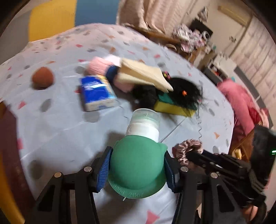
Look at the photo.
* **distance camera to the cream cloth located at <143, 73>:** 17.9 cm
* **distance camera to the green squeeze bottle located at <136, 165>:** 8.4 cm
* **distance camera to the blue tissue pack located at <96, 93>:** 17.2 cm
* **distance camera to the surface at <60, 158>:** 11.7 cm
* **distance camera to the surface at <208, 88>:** 39.8 cm
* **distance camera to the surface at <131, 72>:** 17.8 cm
